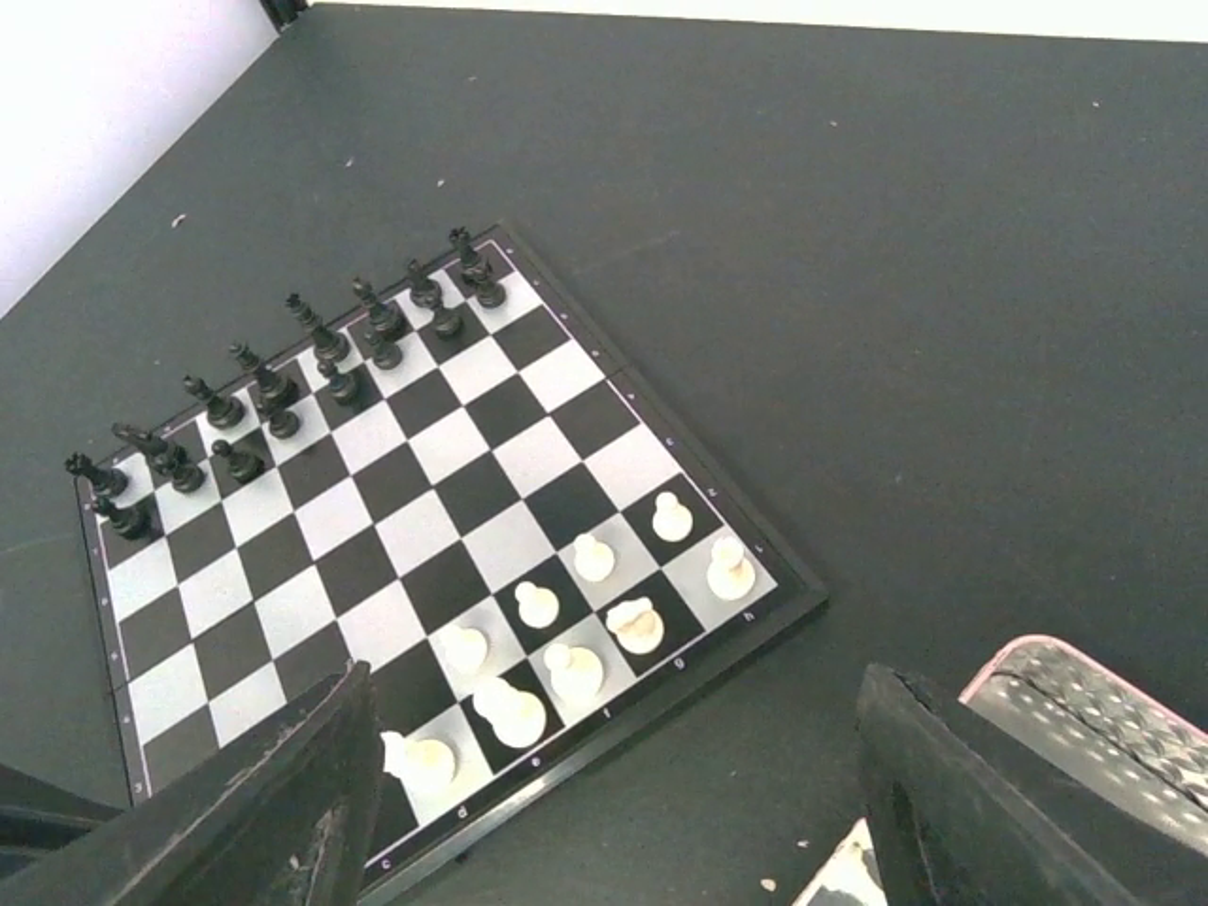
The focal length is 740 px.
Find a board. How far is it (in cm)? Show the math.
Pixel: (391, 527)
Endpoints: (127, 762), (656, 401)
Span in the image = sqrt((656 - 127)**2 + (762 - 401)**2) = 640 px
True span ~ 27.2 cm
Distance from the camera = focal length * true span / span in the image = 740 * 27.2 / 640 = 31.4 cm
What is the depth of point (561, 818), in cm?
27.0
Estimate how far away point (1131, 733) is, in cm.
23.1
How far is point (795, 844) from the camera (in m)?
0.25
